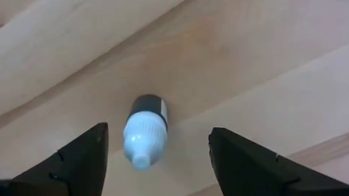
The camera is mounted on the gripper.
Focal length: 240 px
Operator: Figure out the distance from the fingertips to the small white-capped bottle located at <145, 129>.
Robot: 0.009 m.
